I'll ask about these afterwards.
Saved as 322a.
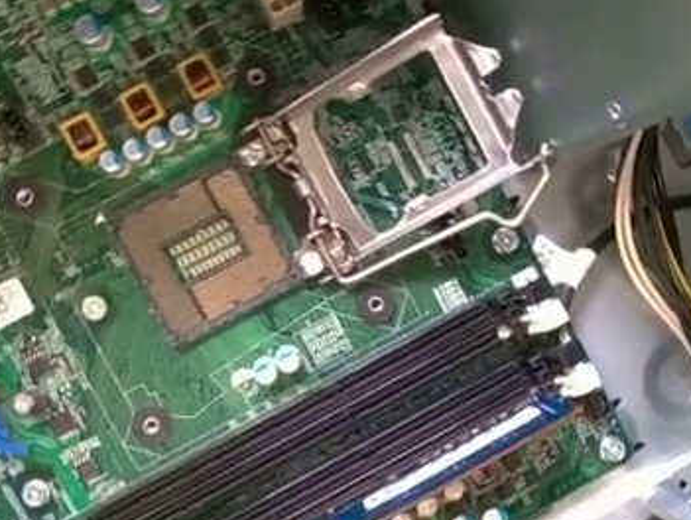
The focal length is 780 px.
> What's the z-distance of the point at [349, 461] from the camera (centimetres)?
22.4
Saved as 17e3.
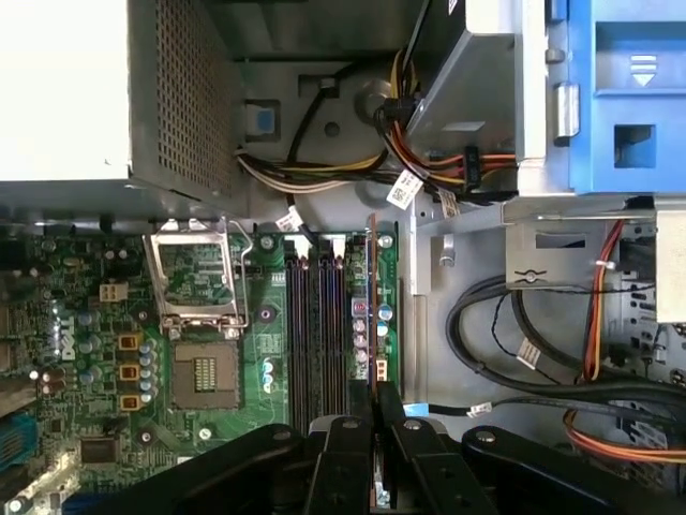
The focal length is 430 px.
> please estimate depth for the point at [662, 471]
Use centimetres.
22.8
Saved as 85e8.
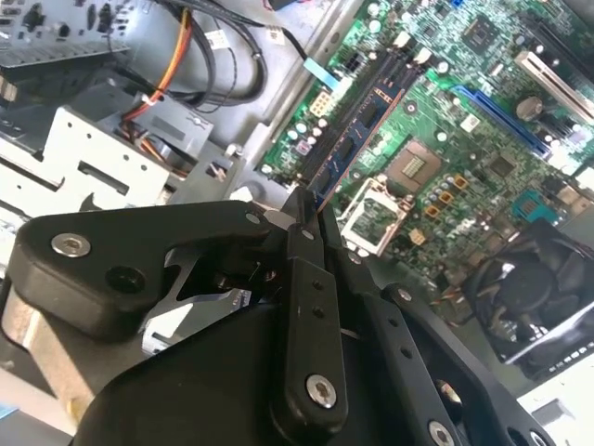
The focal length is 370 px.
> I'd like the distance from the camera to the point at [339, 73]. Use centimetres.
30.0
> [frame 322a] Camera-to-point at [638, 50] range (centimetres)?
15.2
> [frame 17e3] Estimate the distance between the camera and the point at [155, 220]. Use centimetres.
25.1
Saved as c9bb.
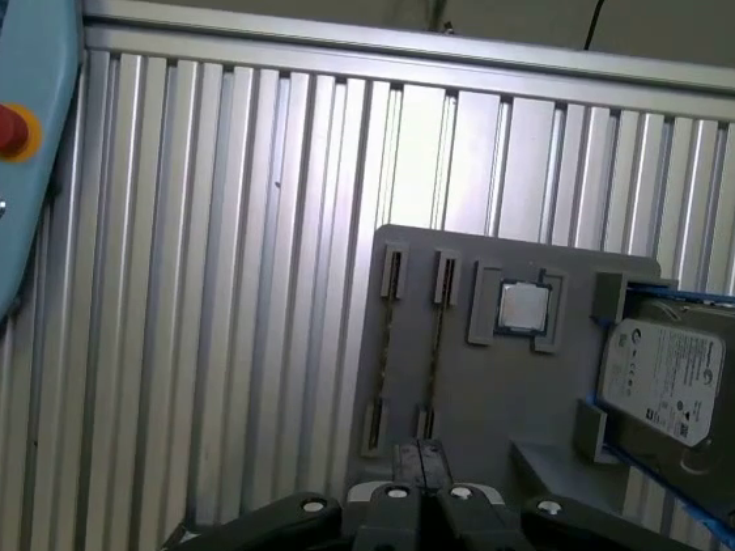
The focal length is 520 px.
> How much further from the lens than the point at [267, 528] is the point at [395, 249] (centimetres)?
24.5
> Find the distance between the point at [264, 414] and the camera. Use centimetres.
37.4
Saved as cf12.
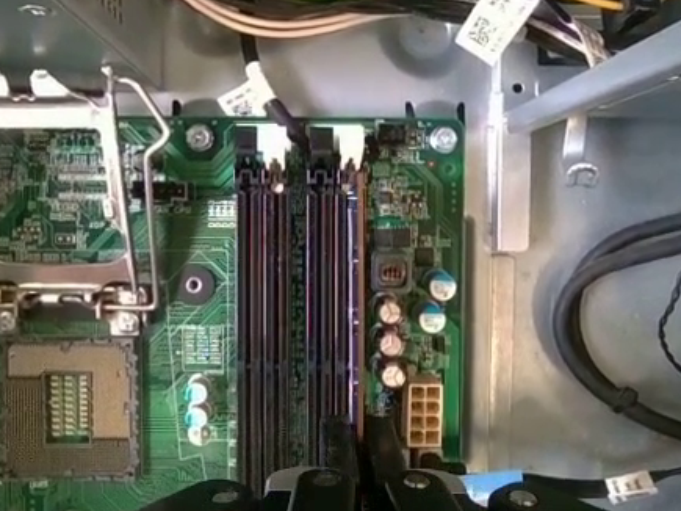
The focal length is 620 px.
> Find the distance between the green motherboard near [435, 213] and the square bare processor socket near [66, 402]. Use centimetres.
12.4
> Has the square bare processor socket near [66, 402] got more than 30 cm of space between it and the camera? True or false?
false
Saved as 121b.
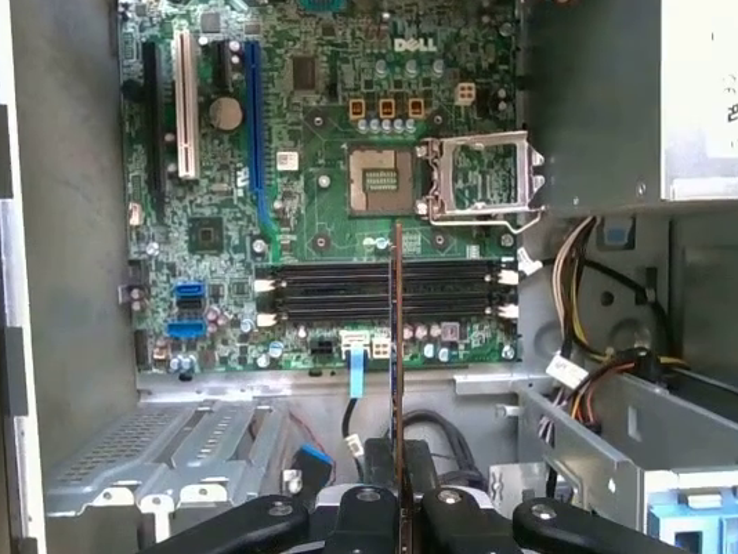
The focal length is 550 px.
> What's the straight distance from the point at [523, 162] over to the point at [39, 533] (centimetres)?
29.9
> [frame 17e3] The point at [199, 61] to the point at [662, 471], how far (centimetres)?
31.0
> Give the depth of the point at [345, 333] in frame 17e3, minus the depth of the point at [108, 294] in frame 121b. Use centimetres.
-6.0
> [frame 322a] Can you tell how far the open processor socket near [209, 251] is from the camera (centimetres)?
22.8
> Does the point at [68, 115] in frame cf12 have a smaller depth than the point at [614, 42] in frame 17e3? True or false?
false
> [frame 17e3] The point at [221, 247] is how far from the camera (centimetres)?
23.4
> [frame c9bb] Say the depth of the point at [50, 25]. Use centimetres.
33.8
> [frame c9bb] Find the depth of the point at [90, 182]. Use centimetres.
37.1
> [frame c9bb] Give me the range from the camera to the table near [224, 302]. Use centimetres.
37.2
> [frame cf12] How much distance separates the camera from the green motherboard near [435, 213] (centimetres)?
18.7
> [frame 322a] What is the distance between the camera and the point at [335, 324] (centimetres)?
23.1
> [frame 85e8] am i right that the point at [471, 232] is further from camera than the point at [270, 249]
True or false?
true
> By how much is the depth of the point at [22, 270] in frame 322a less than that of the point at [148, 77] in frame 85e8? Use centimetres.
9.6
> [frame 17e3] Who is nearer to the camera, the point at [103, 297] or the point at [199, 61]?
point at [199, 61]
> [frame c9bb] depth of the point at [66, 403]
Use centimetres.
37.6
